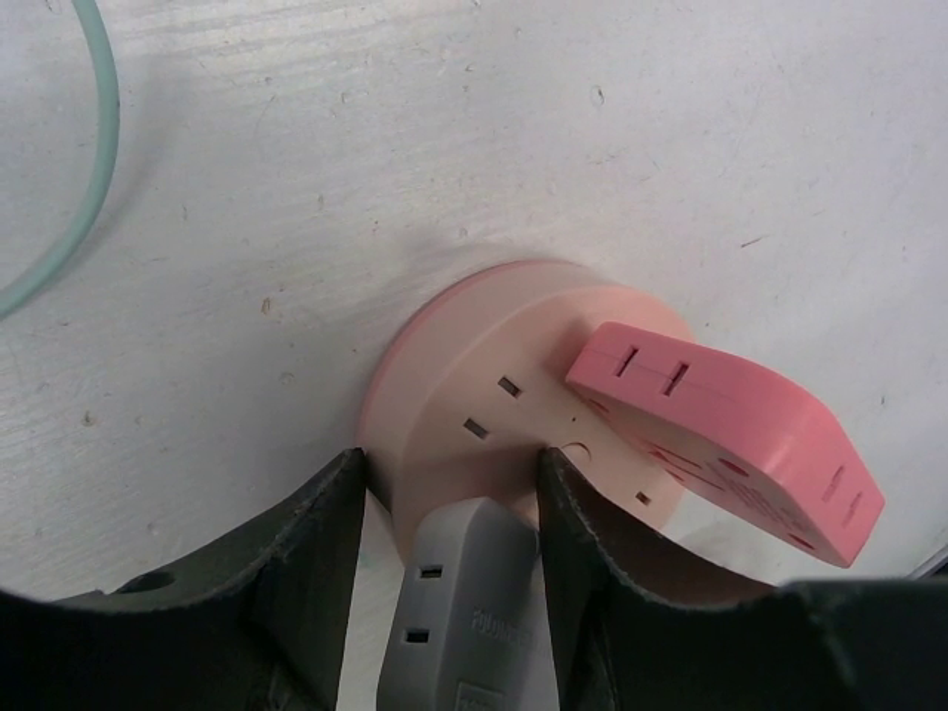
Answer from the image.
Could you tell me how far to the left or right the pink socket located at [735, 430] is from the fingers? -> 51 millimeters right.
